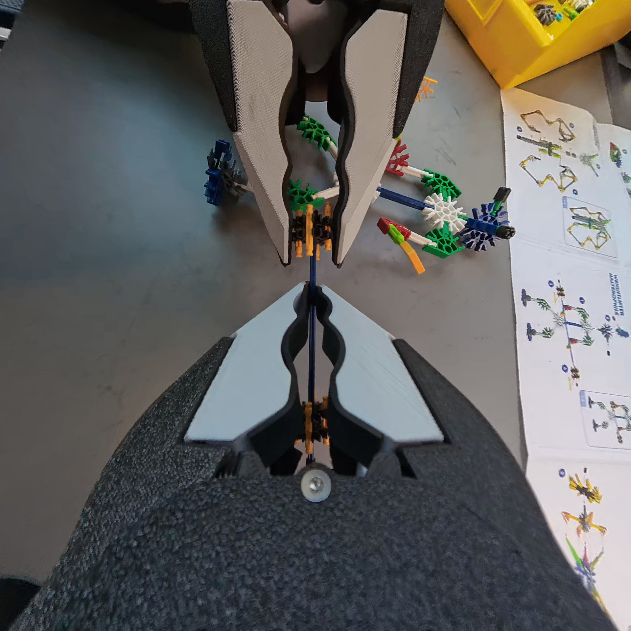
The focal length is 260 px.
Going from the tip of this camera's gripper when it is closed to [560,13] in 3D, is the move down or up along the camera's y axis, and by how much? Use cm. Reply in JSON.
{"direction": "up", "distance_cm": 36.2}

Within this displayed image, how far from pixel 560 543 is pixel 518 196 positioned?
0.295m

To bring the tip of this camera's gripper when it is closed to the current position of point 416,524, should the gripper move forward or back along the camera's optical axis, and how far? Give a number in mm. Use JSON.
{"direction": "back", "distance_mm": 106}

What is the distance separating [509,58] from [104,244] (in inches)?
15.63

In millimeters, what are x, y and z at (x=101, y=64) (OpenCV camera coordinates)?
(-149, -175, 184)

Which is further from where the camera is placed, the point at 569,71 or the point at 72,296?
the point at 569,71

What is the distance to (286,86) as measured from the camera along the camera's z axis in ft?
0.358

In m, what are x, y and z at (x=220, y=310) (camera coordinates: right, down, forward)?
(-0.062, -0.003, 0.172)

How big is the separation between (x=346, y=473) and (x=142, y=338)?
0.151 m

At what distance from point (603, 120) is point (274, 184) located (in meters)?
0.459

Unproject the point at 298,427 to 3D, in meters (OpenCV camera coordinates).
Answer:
(-0.005, 0.032, 0.075)

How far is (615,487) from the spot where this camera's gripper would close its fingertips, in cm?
29.9

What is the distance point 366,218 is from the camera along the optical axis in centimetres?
21.4

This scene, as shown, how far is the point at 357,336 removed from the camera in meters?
0.098

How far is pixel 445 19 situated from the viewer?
11.38 inches

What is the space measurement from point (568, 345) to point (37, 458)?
38.6 centimetres

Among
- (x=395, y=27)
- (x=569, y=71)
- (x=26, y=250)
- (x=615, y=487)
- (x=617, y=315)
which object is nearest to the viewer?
(x=395, y=27)

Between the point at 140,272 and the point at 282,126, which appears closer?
the point at 282,126

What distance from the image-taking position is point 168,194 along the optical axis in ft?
0.584

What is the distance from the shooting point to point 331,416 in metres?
0.080

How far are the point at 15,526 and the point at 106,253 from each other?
0.145m

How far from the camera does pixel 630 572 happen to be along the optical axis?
0.204m

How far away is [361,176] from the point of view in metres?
0.126

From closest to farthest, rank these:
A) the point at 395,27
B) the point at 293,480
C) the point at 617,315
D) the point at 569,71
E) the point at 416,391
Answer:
the point at 293,480 → the point at 416,391 → the point at 395,27 → the point at 617,315 → the point at 569,71

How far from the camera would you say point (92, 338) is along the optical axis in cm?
15.1

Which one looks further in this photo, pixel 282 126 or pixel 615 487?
pixel 615 487

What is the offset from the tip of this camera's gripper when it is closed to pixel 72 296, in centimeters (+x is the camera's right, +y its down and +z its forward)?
(-14.0, 0.4, 0.0)
